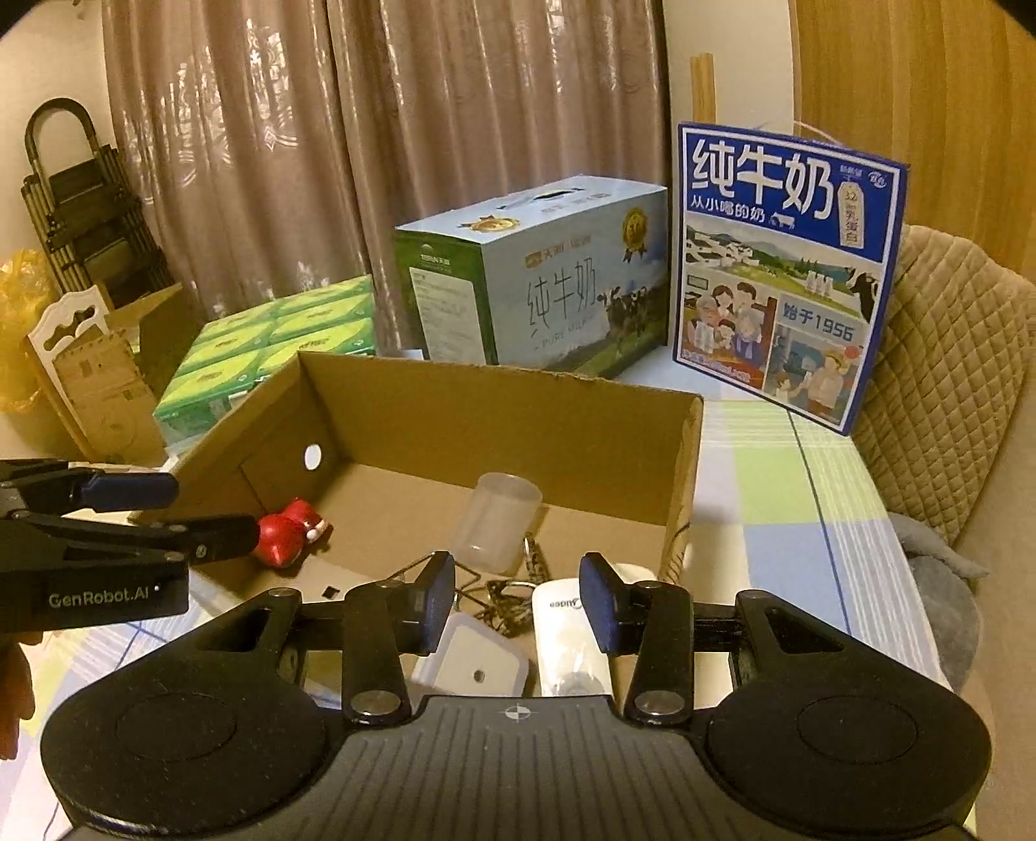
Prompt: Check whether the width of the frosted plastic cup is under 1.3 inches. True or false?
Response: false

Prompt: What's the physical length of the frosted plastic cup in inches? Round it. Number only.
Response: 3

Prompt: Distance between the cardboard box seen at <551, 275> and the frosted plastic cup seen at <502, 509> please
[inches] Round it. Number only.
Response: 8

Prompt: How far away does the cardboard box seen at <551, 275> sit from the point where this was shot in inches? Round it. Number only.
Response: 16

